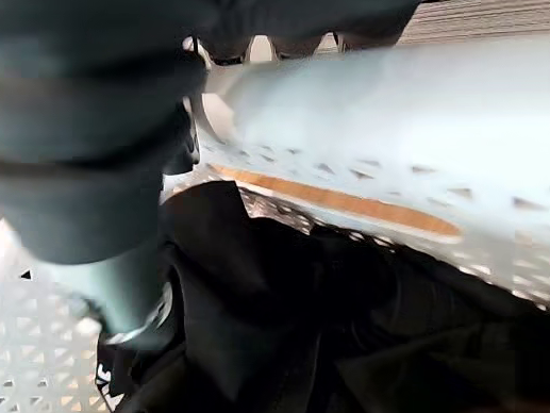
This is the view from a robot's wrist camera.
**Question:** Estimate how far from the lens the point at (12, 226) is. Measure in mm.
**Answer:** 61 mm

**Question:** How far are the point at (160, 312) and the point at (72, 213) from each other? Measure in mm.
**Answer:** 50 mm

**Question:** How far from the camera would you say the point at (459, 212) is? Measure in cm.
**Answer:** 8.0 cm

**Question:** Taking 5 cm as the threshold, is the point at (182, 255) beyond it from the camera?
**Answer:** yes

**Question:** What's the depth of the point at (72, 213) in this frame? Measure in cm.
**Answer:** 6.1 cm

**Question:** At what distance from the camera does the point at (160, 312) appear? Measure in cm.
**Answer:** 10.1 cm

